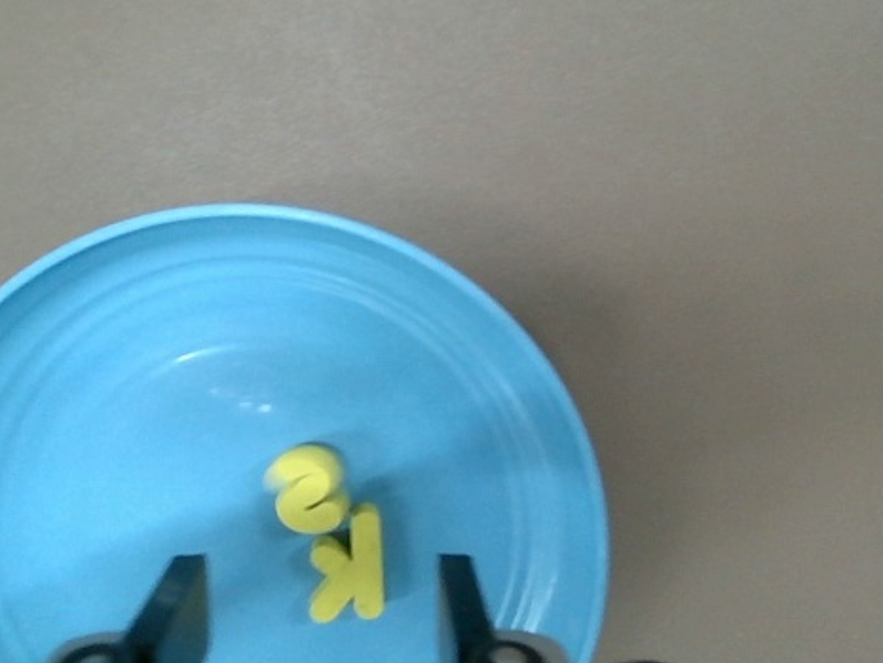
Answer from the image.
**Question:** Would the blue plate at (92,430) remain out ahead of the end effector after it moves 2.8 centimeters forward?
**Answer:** yep

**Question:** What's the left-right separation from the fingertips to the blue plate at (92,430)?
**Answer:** left: 2.7 inches

